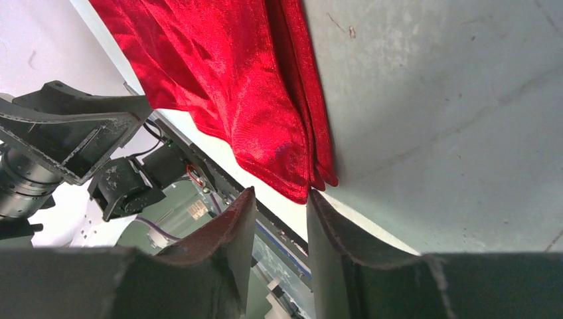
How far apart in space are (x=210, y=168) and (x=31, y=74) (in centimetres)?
46.1

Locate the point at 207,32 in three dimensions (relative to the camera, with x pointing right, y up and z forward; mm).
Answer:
(-36, 60, 134)

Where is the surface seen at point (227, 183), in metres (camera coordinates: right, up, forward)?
(-0.073, -0.030, 0.372)

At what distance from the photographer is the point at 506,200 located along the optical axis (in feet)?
0.225

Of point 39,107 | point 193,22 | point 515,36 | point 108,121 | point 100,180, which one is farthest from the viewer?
point 100,180

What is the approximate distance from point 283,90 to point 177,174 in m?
0.416

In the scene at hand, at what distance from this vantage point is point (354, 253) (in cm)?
6.9

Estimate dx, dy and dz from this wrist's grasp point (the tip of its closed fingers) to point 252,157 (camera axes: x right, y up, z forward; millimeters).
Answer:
(-16, 18, 8)

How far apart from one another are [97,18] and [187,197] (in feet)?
1.983

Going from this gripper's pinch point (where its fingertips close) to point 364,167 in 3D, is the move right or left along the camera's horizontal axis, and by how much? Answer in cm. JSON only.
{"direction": "right", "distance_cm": 3.2}

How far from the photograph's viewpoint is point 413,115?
0.074 metres

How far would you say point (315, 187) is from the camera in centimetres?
14.3

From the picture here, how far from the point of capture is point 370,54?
0.073 meters

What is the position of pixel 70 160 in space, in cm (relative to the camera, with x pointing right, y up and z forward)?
(-20.4, -0.1, 27.1)

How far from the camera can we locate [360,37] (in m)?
0.072

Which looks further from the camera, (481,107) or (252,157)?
(252,157)

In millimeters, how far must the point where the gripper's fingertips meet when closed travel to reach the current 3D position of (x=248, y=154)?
28

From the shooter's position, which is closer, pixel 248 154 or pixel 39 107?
pixel 248 154

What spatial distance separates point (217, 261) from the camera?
6.2cm

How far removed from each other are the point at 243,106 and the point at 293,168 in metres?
0.038

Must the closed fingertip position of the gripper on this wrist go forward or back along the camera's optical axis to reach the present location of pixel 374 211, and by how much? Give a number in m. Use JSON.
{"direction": "back", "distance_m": 0.027}

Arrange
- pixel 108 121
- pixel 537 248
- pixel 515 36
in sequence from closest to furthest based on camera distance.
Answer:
pixel 515 36 < pixel 537 248 < pixel 108 121

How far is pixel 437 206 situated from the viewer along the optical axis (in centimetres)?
8.9

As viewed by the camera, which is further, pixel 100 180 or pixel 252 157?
pixel 100 180

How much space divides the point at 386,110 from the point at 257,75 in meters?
0.057

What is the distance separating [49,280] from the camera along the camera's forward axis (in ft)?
0.102

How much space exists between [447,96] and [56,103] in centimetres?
37.6
